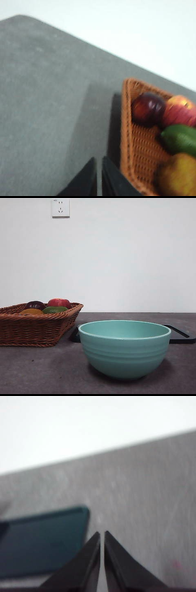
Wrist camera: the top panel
- TCP advance needed to reach the wicker basket at pixel x=140, y=154 (inches): 8
- distance, fingertips to the dark purple fruit at pixel x=148, y=108 (inches): 11
- lateral and vertical end effector move to the orange-brown fruit at pixel x=180, y=177 (inches): right by 4, down by 4
- lateral correction for the green fruit at pixel x=185, y=139: right
